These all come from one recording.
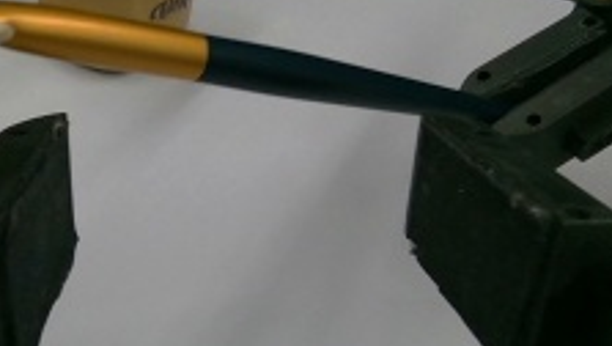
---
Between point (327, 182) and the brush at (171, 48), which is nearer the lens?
the brush at (171, 48)
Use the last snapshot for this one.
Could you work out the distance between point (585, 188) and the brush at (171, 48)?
about 25.6 cm
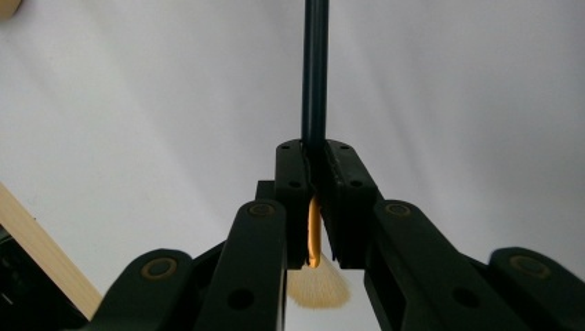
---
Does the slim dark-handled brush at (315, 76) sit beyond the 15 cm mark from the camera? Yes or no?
no
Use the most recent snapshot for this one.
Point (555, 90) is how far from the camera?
about 14.3 cm
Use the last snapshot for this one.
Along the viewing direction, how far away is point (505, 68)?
about 14.4 cm
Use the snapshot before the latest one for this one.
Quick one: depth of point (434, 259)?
about 9.9 cm
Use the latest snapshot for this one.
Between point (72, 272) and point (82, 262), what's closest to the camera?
point (82, 262)
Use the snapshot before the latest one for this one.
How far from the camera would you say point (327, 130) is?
about 29.8 cm
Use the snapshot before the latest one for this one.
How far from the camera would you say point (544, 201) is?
about 7.8 cm
